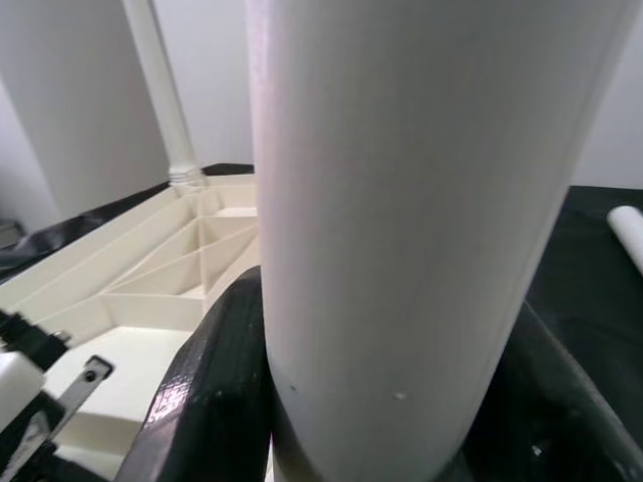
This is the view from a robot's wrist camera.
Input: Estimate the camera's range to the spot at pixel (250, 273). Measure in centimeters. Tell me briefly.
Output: Seen from the camera, the spot at pixel (250, 273) lies at a depth of 7 centimeters.
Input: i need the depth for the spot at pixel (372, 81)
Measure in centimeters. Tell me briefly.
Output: Relative to the camera, the spot at pixel (372, 81) sits at a depth of 5 centimeters.
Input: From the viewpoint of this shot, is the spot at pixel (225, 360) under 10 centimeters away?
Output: Yes
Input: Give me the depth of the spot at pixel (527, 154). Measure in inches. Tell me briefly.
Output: The spot at pixel (527, 154) is at a depth of 2 inches.
